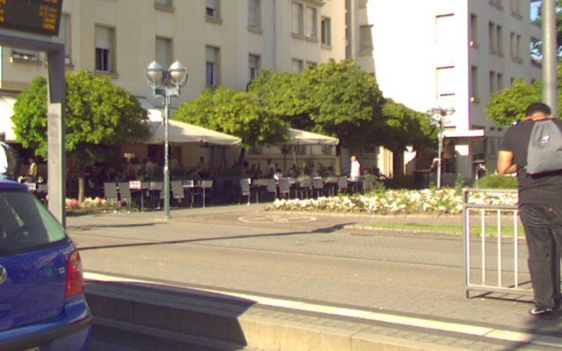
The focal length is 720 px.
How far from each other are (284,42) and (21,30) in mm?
33910

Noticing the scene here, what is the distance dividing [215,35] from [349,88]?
8.37 meters

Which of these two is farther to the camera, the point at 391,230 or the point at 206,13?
the point at 206,13

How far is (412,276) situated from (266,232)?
6.94m

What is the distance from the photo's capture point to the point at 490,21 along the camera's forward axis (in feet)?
169

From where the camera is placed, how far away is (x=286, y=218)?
60.4 ft

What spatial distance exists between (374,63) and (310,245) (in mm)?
40165

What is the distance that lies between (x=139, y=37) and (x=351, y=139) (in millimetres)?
11749

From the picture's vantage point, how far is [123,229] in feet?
12.0

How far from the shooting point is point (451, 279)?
796 cm

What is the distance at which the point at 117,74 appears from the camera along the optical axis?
31494mm

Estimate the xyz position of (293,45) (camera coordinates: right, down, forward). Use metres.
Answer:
(0.65, -7.45, 42.81)

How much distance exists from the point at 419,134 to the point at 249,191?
1401 centimetres

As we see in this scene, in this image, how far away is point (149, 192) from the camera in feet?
70.1

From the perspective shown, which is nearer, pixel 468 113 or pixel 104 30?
pixel 104 30

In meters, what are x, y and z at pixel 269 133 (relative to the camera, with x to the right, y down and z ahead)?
(-0.50, -1.57, 28.46)

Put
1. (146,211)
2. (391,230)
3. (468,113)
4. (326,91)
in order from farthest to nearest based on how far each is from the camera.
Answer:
(468,113)
(326,91)
(146,211)
(391,230)

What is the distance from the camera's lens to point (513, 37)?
56453 mm

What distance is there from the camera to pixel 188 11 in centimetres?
3581

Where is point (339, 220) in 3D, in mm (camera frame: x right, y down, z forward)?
(1354, 1050, 17657)

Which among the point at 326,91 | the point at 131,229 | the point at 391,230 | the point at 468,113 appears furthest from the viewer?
the point at 468,113

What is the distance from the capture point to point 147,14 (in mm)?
33226
